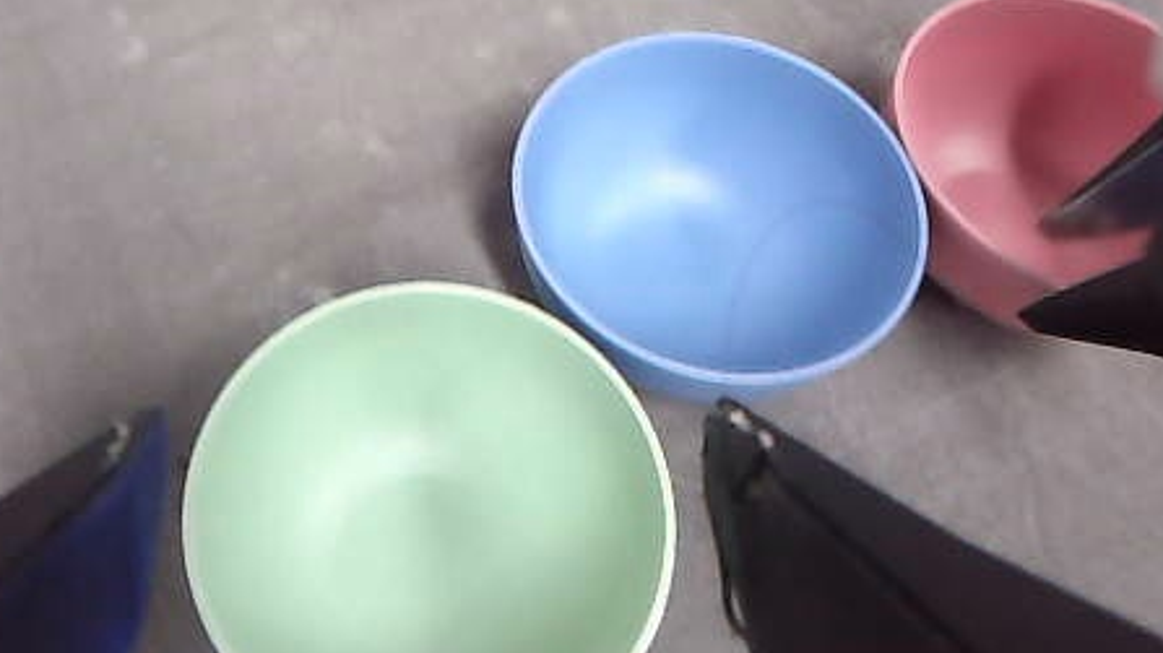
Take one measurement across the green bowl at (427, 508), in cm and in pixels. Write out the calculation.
True span ≈ 14.9 cm
Edge pixels: (183, 529), (672, 529)
Span in pixels = 672 - 183 = 489 px
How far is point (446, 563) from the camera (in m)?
0.42
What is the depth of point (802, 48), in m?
0.57
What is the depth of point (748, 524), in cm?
11.7
